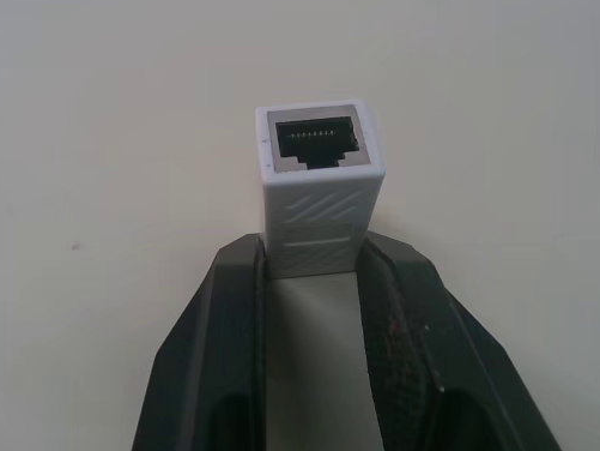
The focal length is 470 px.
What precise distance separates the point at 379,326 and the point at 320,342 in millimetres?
17

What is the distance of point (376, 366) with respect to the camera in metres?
0.081

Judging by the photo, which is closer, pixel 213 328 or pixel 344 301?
pixel 213 328

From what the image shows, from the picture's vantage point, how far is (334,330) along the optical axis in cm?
9.4

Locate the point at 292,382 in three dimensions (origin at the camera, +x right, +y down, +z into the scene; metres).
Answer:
(-0.001, 0.029, 0.088)

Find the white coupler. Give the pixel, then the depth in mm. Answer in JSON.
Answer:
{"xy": [319, 185], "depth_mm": 76}

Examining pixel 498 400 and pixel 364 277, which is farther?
pixel 364 277

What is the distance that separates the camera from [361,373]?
9.0cm

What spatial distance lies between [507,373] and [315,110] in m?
0.050

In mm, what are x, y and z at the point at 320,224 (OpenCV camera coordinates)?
(3, 0, 84)

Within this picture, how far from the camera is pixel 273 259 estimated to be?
0.299 ft

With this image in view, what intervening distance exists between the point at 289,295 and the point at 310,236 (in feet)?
0.053

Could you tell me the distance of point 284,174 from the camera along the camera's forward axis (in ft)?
0.248

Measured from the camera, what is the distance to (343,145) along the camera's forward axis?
79 mm

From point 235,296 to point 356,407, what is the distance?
0.111 ft

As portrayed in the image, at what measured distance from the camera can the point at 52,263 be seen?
0.097 metres

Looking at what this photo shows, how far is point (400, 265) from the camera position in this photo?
3.08 inches
